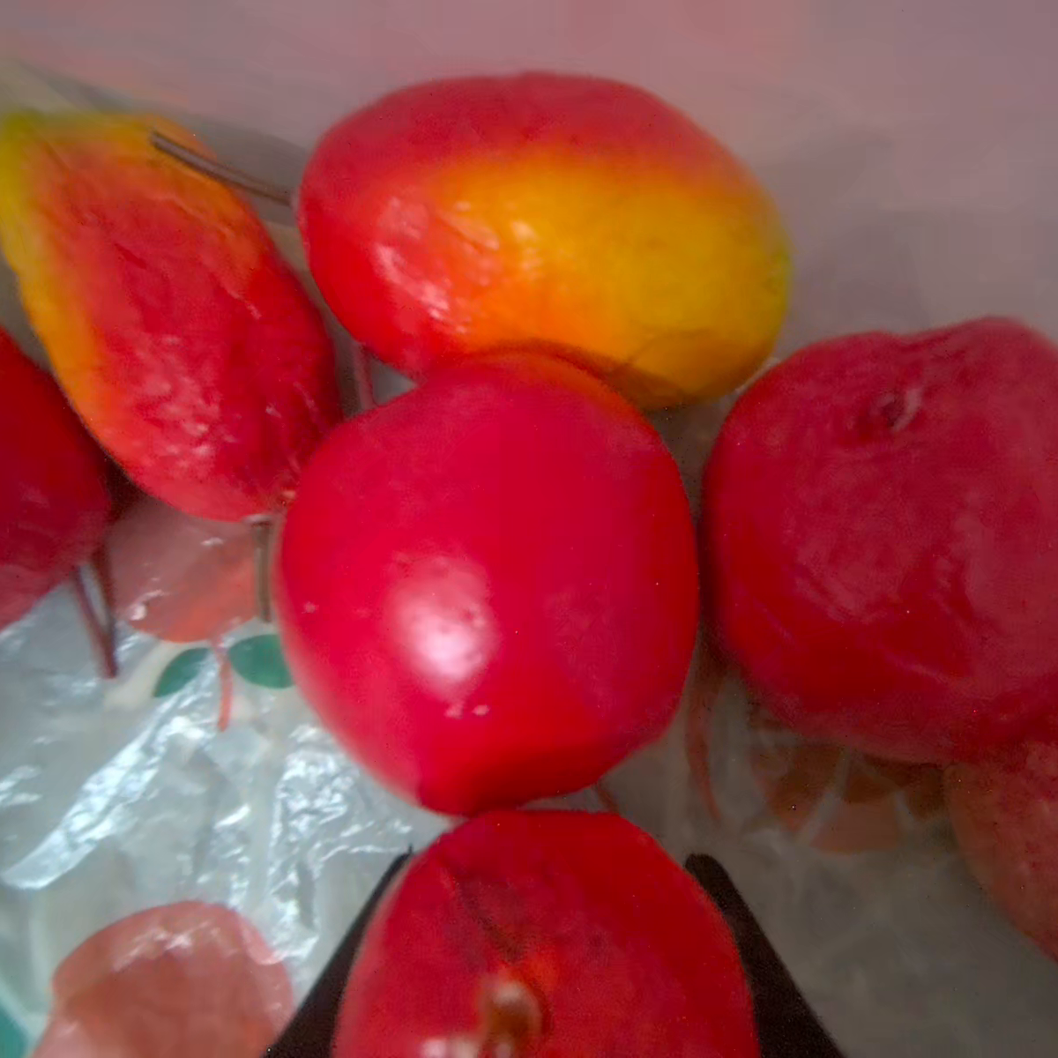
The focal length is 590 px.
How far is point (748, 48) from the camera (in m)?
0.141
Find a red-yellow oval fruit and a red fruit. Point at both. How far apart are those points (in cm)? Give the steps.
Red-yellow oval fruit: pixel (529, 207), depth ~ 8.7 cm
Red fruit: pixel (922, 501), depth ~ 7.6 cm
Gap in the image plane ~ 6.5 cm
Depth gap = 8.7 - 7.6 = 1.1 cm
Total distance = sqrt(gap in the image plane**2 + depth gap**2) = sqrt(6.5**2 + 1.1**2) = 6.6 cm
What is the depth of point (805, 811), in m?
0.117
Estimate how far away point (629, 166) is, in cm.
8.9
